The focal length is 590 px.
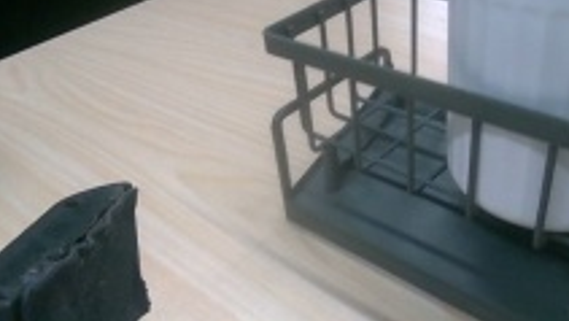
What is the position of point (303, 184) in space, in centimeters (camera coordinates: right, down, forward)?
(1.0, 1.3, 30.1)

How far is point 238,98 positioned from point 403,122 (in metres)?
0.151

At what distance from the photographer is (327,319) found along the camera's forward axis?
251 mm

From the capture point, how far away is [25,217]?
0.338m

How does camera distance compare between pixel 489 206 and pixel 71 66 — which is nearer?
pixel 489 206

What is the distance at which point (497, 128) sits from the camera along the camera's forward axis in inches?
7.64

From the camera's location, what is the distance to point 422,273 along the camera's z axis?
25.0 centimetres

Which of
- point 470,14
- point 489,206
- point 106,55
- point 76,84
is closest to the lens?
point 470,14

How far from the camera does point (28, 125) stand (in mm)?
426

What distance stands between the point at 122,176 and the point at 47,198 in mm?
45

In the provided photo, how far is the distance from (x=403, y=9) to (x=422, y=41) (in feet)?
0.233

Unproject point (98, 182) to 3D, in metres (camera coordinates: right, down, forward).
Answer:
(-0.112, 0.013, 0.358)

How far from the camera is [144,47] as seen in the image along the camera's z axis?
51.6 centimetres

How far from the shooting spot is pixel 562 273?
227 millimetres

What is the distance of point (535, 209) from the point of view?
0.202 meters

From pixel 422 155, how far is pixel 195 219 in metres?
0.124

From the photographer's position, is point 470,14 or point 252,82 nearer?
point 470,14

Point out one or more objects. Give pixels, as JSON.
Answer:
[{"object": "wire basket", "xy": [411, 165]}]
